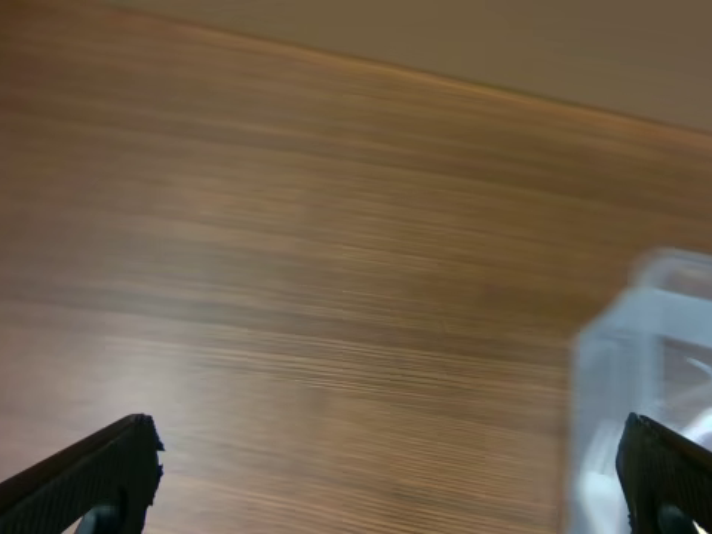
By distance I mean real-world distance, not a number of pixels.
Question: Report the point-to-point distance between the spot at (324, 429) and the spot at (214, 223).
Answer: Estimated: 162 millimetres.

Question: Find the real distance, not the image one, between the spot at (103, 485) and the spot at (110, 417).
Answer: I'd say 238 millimetres.

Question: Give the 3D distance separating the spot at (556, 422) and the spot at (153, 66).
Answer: Roughly 410 millimetres.

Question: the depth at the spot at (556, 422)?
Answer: Roughly 293 millimetres.

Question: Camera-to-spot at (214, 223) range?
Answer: 347 millimetres from the camera.

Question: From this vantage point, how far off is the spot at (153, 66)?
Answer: It's roughly 408 millimetres from the lens.

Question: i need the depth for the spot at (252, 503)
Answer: 271 millimetres or so.

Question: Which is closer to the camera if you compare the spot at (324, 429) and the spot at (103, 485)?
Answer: The spot at (103, 485) is nearer.

